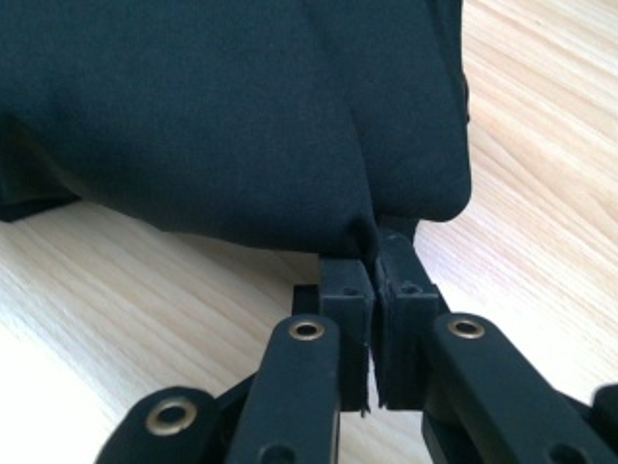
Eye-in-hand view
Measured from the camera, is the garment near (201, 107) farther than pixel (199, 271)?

No.

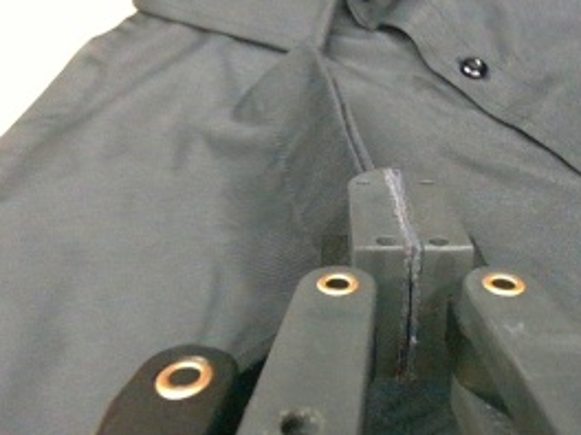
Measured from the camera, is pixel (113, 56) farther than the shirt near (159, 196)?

Yes.

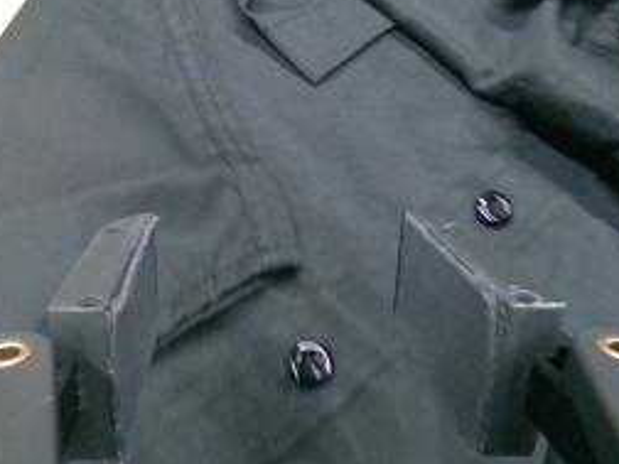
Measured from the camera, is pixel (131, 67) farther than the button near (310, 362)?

Yes.

